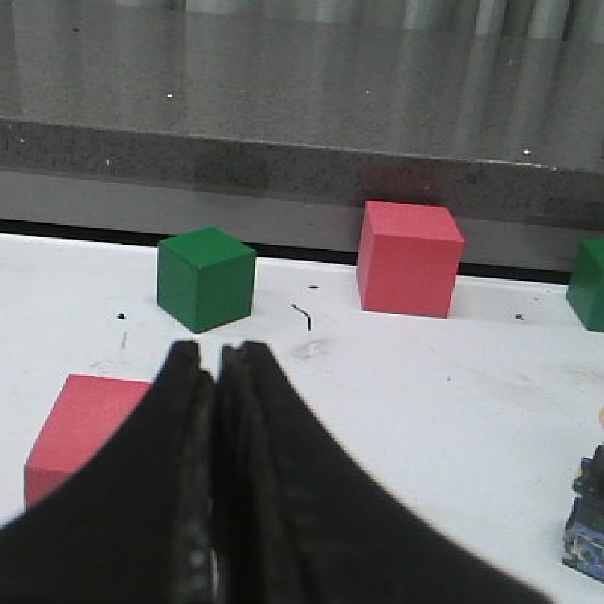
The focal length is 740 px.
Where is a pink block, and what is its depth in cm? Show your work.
Pixel: (412, 243)
Edges: (405, 313), (415, 206)
Size in the image = √((415 - 405)² + (313 - 206)²) = 107 px
Physical size ≈ 7.7 cm
Depth = focal length · physical size / size in the image = 740 · 7.7 / 107 = 53.3 cm
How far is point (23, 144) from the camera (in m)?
0.577
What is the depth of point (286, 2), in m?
1.145
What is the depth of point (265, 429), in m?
0.090
